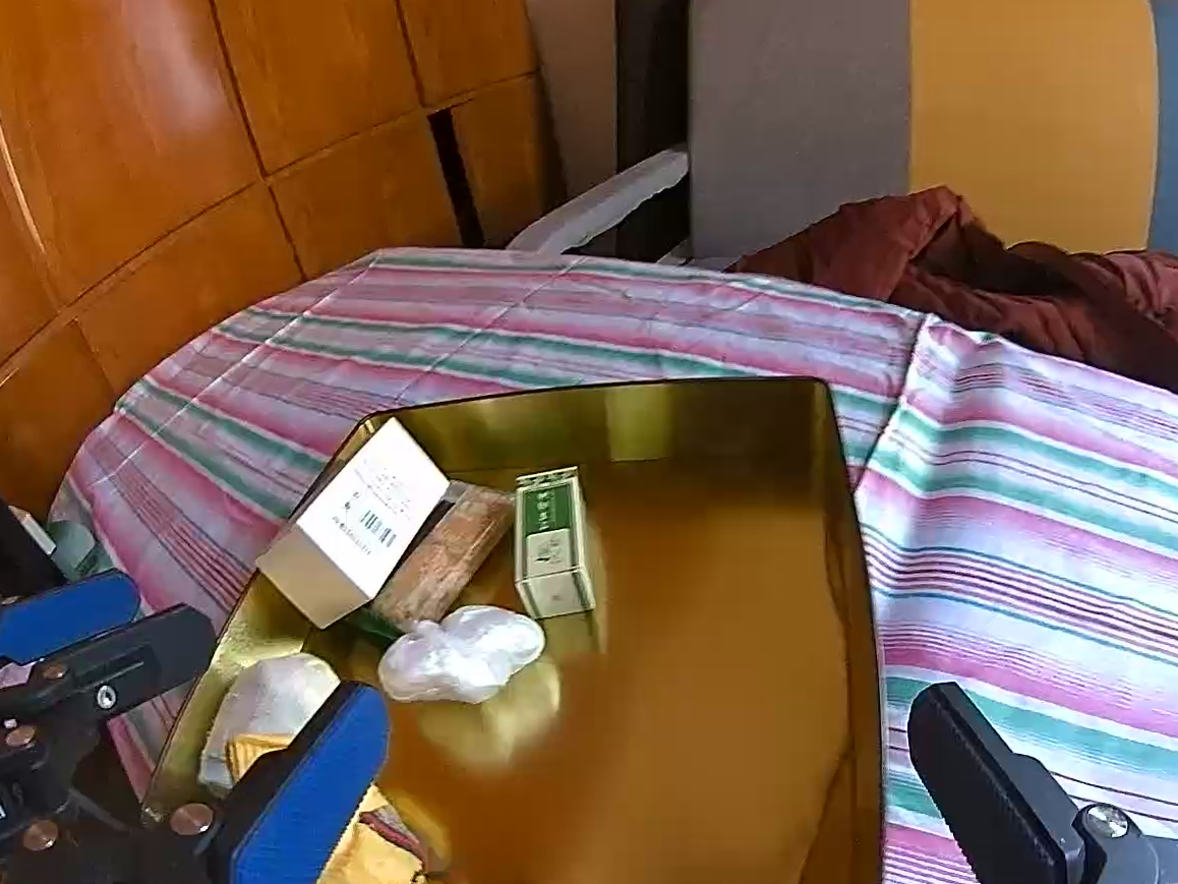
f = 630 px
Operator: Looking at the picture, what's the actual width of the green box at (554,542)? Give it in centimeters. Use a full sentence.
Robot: A grasp on the green box at (554,542) requires a jaw opening of about 3.3 centimeters.
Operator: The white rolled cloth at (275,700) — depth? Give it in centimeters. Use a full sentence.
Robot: In camera coordinates, the white rolled cloth at (275,700) has a depth of 22.0 centimeters.
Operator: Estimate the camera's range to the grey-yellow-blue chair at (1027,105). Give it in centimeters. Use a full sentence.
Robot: The grey-yellow-blue chair at (1027,105) is at a depth of 62.4 centimeters.
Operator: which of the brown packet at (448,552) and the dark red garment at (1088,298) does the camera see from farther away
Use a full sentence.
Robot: Of the brown packet at (448,552) and the dark red garment at (1088,298), the more remote from the camera is the dark red garment.
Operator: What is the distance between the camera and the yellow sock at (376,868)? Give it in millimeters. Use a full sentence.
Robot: From where the picture was taken, the yellow sock at (376,868) is about 168 millimeters away.
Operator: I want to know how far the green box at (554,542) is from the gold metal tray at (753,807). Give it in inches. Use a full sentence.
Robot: Measured in 3D, the distance from the green box at (554,542) to the gold metal tray at (753,807) is 5.6 inches.
